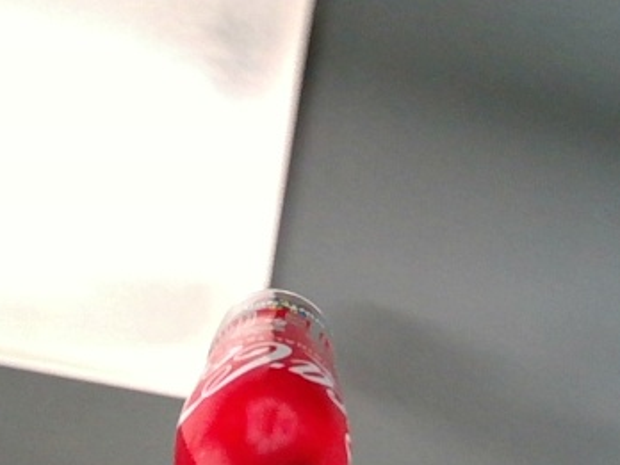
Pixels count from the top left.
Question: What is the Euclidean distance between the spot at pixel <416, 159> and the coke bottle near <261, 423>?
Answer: Straight line: 9.3 inches.

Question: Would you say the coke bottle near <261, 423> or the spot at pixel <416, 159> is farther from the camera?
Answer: The spot at pixel <416, 159> is deeper.

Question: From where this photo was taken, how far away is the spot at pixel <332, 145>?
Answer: Its depth is about 14.9 inches.

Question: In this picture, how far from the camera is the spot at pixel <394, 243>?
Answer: Maybe 15.2 inches.

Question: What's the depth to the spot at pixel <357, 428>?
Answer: Around 15.8 inches.

